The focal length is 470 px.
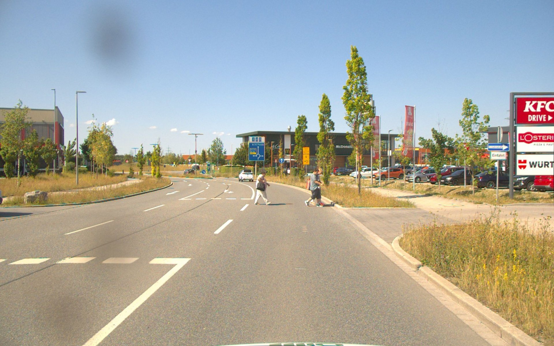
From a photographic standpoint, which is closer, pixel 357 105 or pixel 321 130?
pixel 357 105

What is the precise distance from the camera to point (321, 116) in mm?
33843

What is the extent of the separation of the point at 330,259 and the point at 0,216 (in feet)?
44.4

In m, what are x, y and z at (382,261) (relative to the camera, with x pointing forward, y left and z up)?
(7.84, -1.69, -1.47)

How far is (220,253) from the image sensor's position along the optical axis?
335 inches

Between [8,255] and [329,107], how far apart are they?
2725cm

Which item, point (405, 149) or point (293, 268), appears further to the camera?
point (405, 149)

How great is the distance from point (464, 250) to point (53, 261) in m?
6.52

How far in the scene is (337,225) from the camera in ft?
42.9

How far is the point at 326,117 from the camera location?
33679 mm

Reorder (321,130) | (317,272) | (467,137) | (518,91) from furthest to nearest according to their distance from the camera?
(321,130)
(467,137)
(518,91)
(317,272)

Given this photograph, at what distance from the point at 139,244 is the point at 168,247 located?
0.61m

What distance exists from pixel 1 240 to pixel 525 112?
1965 centimetres

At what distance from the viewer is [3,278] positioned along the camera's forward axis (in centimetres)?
638

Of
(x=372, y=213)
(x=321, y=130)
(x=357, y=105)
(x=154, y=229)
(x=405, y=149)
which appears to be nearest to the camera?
(x=154, y=229)

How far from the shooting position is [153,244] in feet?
30.9

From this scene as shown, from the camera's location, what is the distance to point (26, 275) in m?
6.66

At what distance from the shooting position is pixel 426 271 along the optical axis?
688 centimetres

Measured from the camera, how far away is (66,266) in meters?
7.19

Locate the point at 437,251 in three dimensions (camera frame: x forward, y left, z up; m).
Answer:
(6.97, -2.33, -1.16)

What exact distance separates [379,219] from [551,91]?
11.3m

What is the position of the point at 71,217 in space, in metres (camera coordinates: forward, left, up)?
(15.36, 6.91, -1.50)

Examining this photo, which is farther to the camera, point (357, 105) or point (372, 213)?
point (357, 105)
